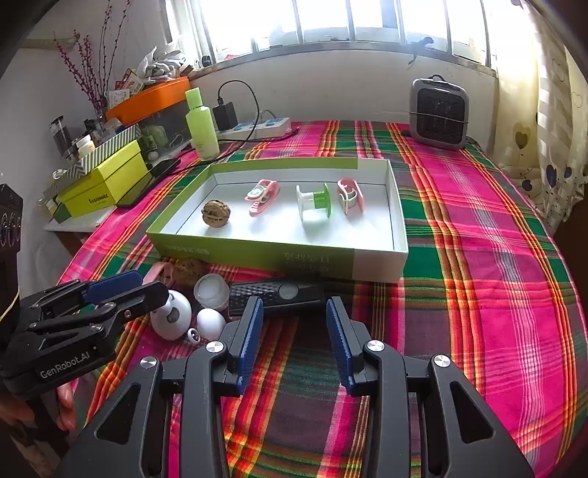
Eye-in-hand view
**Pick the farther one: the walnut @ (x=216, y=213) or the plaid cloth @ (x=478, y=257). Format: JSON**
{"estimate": "walnut"}

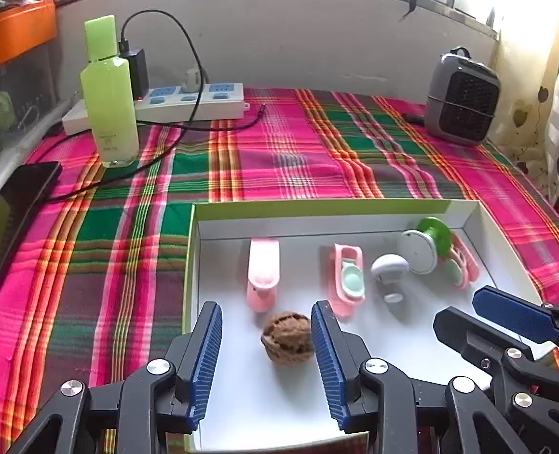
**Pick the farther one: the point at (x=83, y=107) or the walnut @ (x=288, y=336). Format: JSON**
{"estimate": "point at (x=83, y=107)"}

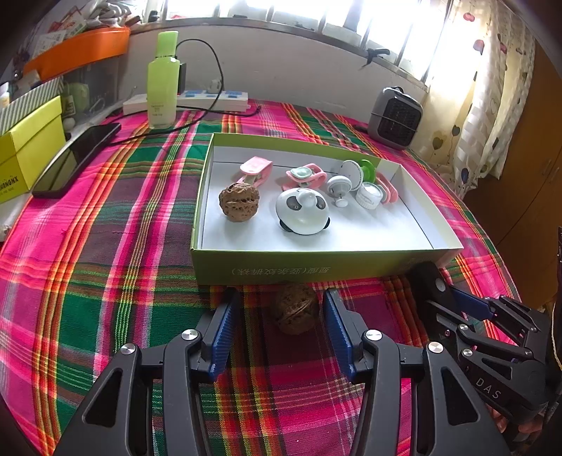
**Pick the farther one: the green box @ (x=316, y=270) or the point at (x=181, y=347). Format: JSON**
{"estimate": "green box @ (x=316, y=270)"}

